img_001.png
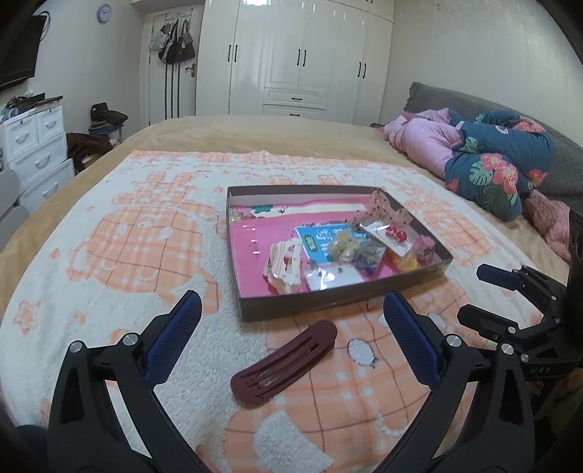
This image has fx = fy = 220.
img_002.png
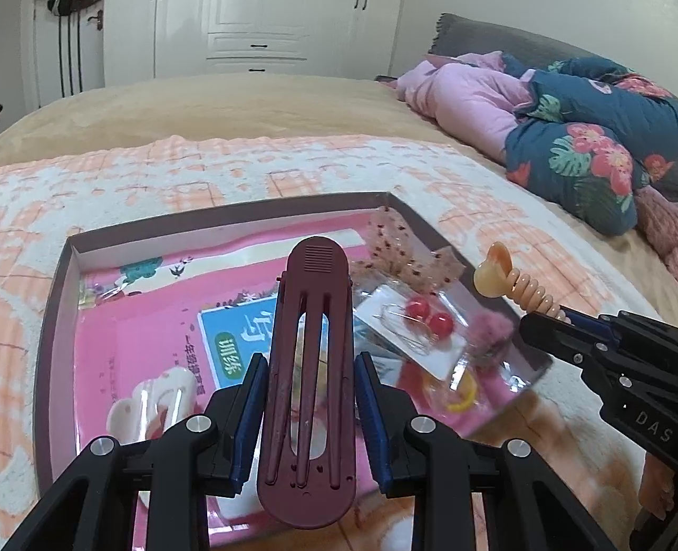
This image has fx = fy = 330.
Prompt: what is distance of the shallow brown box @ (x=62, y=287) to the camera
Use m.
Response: 0.16 m

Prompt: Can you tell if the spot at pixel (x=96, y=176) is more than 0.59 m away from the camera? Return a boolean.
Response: false

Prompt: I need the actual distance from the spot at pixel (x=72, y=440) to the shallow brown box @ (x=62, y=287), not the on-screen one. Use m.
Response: 0.11 m

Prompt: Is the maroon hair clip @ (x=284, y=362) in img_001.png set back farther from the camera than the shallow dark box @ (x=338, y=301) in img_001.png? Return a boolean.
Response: false

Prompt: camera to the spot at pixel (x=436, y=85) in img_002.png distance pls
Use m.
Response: 0.80 m

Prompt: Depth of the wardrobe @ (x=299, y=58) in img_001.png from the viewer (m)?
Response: 2.05 m

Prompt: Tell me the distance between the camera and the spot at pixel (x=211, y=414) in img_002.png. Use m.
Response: 0.08 m

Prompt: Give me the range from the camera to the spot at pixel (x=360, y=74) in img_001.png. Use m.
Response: 2.24 m

